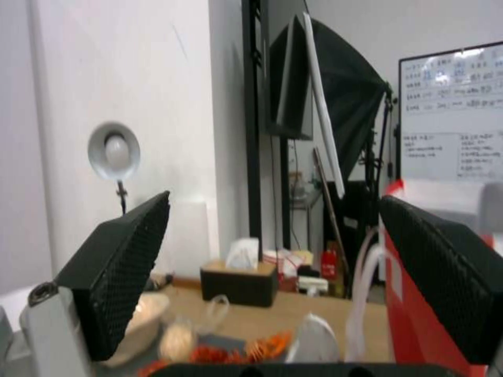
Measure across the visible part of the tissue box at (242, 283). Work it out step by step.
Physical size ≈ 23.9 cm
Opposite edges: (201, 281), (277, 285)
Size in pixels = √((277 − 201)² + (285 − 281)²) = 76 px
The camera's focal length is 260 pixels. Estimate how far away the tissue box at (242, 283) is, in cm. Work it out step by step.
Distance = focal length × physical size ÷ size in pixels = 260 × 23.9 ÷ 76 = 81.8 cm
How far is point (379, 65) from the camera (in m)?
2.405
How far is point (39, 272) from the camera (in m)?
1.174
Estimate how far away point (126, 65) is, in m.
0.991
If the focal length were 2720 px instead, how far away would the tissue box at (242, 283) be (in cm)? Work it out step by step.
Distance = focal length × physical size ÷ size in pixels = 2720 × 23.9 ÷ 76 = 855.4 cm
